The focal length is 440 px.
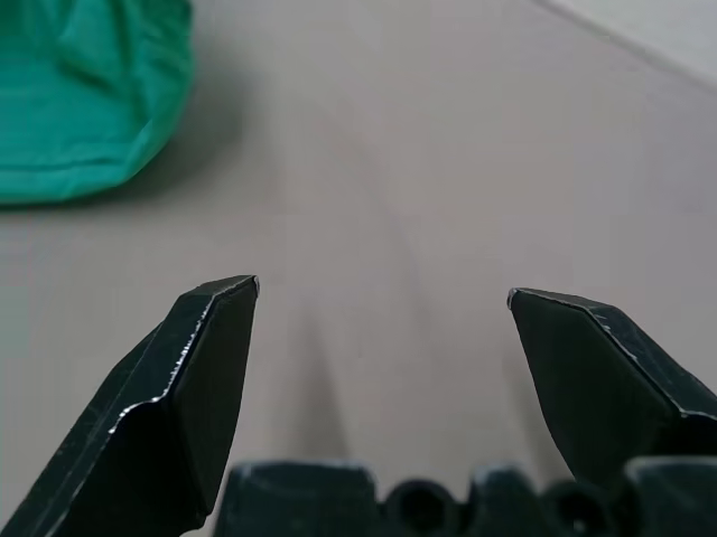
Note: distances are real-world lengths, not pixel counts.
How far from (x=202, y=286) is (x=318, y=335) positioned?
0.055 m

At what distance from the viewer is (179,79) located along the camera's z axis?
174 millimetres

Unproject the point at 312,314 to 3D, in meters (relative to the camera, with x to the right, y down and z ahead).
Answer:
(-0.013, 0.015, 0.137)

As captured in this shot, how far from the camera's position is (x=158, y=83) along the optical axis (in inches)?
6.79

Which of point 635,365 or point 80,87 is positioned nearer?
point 635,365

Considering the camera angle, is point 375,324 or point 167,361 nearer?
point 167,361

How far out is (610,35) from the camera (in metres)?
0.229

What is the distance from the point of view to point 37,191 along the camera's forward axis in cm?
17.0

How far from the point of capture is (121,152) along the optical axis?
17.7cm

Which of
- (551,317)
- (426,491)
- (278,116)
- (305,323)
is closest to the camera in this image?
(426,491)

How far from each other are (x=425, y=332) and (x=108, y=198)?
0.133 m

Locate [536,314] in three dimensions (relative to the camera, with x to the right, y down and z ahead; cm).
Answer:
(3.7, 1.0, 9.1)

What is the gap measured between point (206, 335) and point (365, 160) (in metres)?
0.126

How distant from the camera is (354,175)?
0.173 meters

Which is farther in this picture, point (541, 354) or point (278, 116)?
point (278, 116)

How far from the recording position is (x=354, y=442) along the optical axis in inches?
4.70

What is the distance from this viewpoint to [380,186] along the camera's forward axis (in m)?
0.171

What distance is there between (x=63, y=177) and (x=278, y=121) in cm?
8.7

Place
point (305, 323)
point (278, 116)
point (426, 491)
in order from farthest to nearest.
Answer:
point (278, 116) → point (305, 323) → point (426, 491)

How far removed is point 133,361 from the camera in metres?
0.062

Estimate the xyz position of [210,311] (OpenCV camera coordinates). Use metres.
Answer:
(-0.023, 0.007, 0.071)

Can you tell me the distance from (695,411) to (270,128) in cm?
17.0

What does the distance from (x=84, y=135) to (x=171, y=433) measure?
17.0 centimetres
